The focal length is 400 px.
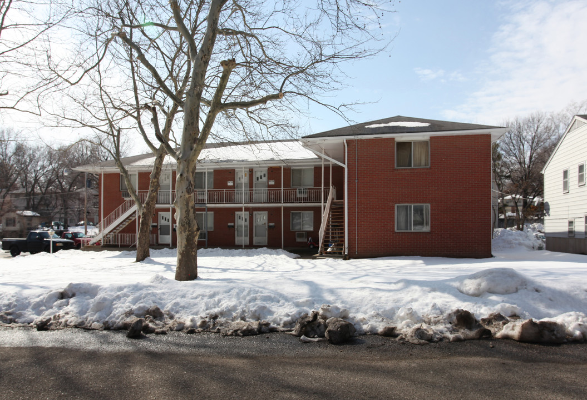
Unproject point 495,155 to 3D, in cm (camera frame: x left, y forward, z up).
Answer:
(-2219, 4384, 486)

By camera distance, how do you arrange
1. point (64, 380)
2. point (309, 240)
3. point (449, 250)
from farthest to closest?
point (309, 240)
point (449, 250)
point (64, 380)

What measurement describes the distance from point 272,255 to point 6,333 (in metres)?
13.0

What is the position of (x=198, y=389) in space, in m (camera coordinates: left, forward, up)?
(0.92, 3.85, -1.83)

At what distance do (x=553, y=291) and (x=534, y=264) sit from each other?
193 inches

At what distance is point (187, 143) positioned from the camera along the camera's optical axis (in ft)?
31.1

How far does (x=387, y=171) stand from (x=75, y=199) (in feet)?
204

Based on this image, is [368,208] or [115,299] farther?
[368,208]

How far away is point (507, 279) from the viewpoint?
6.37 meters

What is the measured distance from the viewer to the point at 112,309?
644 cm

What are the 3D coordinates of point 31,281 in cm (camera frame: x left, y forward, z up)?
(600, 916, -187)

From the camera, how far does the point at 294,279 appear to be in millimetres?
8109

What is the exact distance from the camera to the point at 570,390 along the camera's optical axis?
12.1ft

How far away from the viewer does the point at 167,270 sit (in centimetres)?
1345

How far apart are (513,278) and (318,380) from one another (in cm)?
407

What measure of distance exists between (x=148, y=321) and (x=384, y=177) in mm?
11795

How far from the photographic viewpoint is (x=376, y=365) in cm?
443

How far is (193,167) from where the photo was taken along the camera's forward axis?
31.7 feet

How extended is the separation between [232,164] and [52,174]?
5073cm

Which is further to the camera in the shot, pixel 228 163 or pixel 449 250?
pixel 228 163

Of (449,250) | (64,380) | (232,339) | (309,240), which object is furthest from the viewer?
(309,240)

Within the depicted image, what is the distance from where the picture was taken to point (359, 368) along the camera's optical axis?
14.3 ft

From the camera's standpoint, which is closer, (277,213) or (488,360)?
(488,360)
